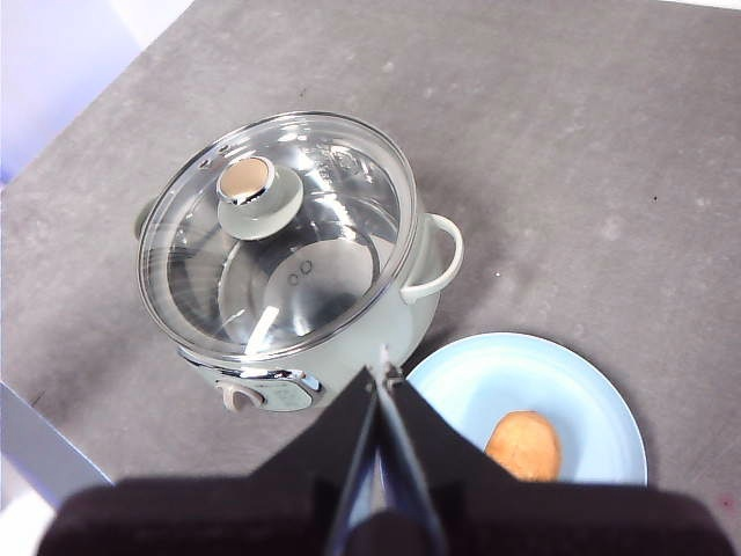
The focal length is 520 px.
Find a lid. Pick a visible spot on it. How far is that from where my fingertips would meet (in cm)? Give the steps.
Where the fingertips would meet: pixel (379, 377), depth ~ 13.4 cm
Lid: pixel (263, 228), depth ~ 39.4 cm
Forward = object depth - fingertip depth = 39.4 - 13.4 = 26.0 cm
Right of the fingertips ~ -8.8 cm
Down from the fingertips ~ -6.2 cm
Total distance = sqrt(forward**2 + right**2 + down**2) = sqrt(26.0**2 + (-8.8)**2 + (-6.2)**2) = 28.1 cm
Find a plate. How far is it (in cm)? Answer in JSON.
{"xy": [482, 377], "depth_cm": 45.7}
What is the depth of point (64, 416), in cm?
54.5
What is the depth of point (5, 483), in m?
0.52
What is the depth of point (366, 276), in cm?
50.3
